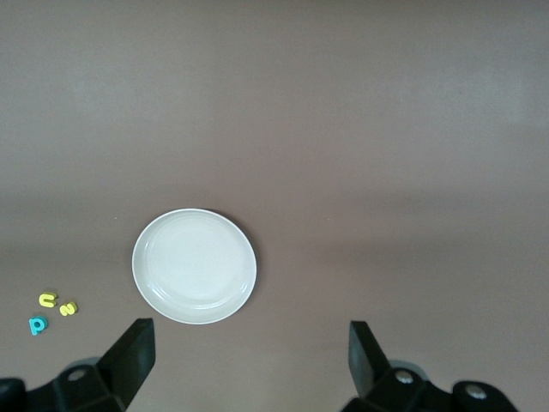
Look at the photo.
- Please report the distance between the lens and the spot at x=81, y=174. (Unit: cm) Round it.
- Roughly 52 centimeters
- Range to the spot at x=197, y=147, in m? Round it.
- Roughly 0.51 meters
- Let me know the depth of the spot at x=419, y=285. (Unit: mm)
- Roughly 569 millimeters
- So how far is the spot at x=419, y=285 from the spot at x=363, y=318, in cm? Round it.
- Roughly 11 centimeters
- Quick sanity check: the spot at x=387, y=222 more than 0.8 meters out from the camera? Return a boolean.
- False
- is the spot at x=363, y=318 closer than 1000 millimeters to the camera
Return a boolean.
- True
